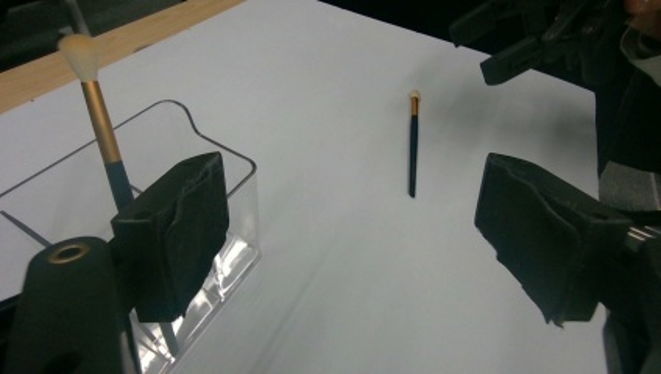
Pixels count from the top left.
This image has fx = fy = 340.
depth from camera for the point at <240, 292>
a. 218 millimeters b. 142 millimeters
a
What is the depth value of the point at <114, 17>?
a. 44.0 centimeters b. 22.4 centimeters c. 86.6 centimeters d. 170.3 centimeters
d
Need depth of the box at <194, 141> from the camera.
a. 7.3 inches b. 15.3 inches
a
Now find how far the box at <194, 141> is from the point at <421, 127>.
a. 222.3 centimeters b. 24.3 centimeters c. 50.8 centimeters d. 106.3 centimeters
b
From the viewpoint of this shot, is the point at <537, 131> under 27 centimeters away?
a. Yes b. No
b
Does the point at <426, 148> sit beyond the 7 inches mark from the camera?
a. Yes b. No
a
